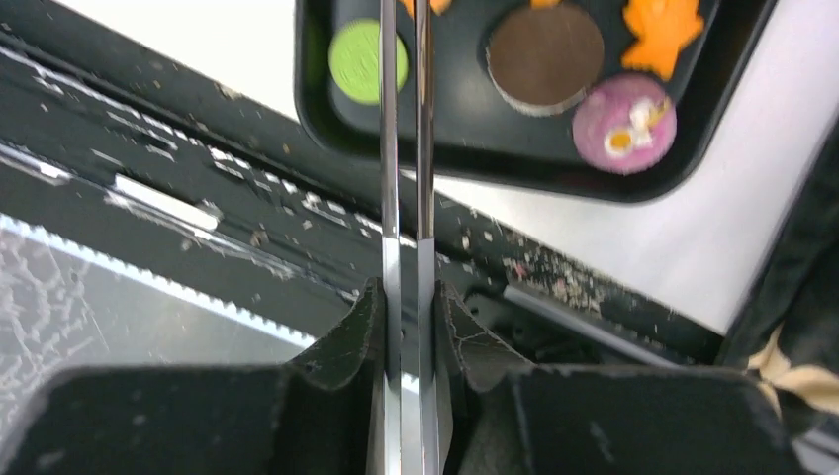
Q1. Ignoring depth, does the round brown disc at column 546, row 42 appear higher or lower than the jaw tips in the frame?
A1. The round brown disc at column 546, row 42 is higher in the frame.

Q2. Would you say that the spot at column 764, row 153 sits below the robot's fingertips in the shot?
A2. No.

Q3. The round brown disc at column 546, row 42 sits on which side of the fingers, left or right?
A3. For the round brown disc at column 546, row 42, it's right.

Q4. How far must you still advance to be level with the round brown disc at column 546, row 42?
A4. The round brown disc at column 546, row 42: 13.6 cm.

